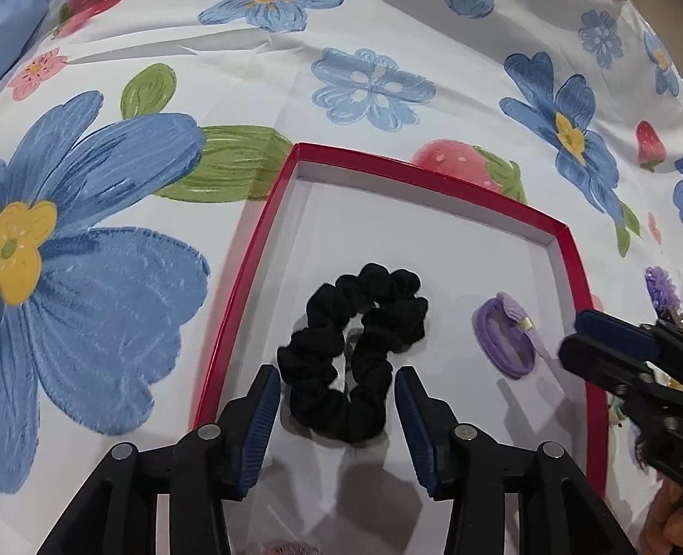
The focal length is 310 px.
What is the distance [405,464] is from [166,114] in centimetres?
26.2

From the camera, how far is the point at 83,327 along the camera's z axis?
10.8cm

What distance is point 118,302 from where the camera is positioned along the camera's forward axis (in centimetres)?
11.9

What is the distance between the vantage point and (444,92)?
251 millimetres

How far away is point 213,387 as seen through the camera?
4.24 inches

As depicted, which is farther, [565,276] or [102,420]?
[565,276]

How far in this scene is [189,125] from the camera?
174 mm

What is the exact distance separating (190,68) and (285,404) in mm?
267

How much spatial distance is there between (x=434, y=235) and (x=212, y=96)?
19.3cm

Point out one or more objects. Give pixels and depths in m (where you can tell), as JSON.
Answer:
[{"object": "red tray", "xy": [573, 267], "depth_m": 0.180}, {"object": "black scrunchie", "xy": [354, 352], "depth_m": 0.136}, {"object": "floral sheet", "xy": [401, 33]}]

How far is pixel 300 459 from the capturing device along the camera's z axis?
114mm

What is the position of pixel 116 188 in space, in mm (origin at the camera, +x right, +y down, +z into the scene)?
(-131, -55, 141)

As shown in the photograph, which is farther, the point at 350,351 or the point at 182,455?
the point at 350,351

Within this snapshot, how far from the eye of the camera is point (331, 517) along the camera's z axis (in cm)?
10.3

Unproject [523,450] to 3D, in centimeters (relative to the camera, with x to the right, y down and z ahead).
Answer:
(4.8, 4.5, 6.1)

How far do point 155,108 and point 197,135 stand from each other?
2.08 inches

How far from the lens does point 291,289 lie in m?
0.15

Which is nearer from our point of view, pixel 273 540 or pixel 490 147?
pixel 273 540
